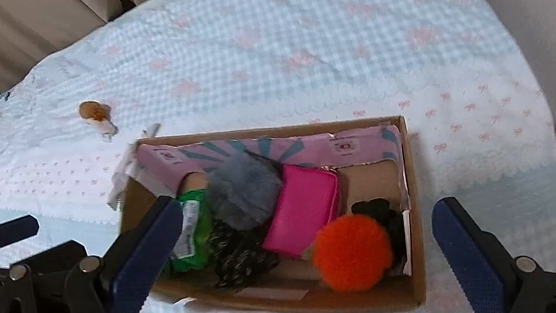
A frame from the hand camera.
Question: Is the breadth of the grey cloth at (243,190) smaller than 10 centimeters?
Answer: Yes

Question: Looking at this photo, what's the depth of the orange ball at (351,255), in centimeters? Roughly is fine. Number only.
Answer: 22

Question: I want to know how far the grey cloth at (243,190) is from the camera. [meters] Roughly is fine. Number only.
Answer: 0.28

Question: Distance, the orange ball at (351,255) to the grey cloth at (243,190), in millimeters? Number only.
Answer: 118

